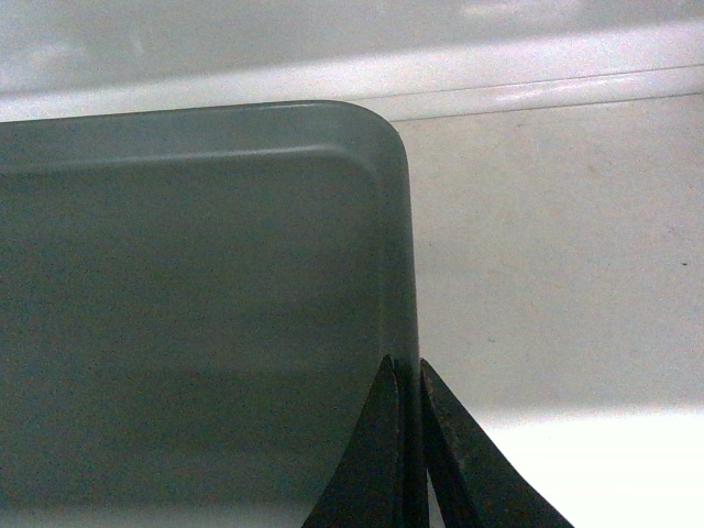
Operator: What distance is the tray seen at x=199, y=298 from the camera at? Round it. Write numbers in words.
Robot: thirteen centimetres
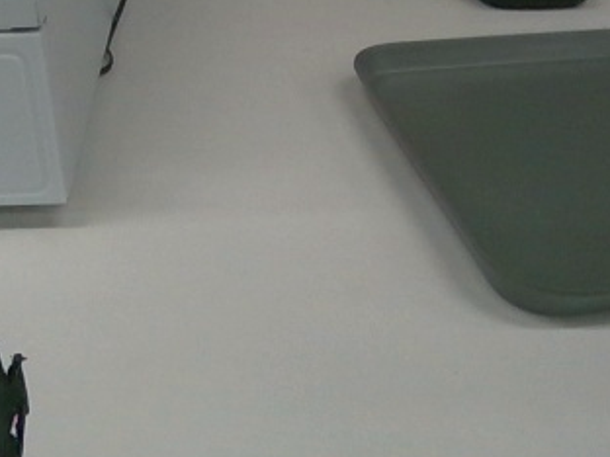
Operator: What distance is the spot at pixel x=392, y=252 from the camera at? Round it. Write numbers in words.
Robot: thirty-five centimetres
